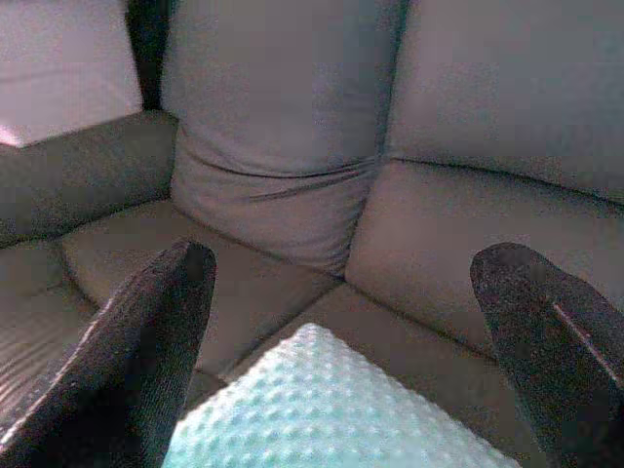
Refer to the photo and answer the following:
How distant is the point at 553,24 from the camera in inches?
18.10

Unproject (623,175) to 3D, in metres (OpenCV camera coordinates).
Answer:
(0.365, -0.063, 0.462)

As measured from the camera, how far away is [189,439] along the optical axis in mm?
393

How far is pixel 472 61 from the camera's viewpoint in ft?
1.716

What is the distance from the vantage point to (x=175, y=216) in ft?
2.988

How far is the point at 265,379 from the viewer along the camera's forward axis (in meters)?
0.423

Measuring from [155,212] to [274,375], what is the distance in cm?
63.0

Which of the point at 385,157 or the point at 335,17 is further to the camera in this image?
the point at 385,157

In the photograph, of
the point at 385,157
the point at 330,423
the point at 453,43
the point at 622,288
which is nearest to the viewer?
the point at 330,423

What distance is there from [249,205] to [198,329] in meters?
0.720

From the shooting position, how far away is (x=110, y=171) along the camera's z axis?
2.964 feet

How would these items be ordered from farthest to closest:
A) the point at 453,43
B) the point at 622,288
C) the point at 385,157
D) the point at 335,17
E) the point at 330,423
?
the point at 385,157, the point at 335,17, the point at 453,43, the point at 622,288, the point at 330,423

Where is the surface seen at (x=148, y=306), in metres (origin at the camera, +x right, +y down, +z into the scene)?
(-0.028, 0.013, 0.068)

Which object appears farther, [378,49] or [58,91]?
[58,91]

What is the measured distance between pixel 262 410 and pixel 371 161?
0.464 meters

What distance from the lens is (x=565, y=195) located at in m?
0.520

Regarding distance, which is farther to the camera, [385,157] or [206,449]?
[385,157]

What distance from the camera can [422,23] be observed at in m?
0.567

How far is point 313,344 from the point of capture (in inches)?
18.60

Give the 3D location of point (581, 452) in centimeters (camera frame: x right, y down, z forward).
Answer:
(4.4, 3.7, 6.5)

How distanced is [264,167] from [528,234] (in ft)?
1.526

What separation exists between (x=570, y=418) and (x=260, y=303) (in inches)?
24.73

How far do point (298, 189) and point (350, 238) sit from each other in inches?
5.23
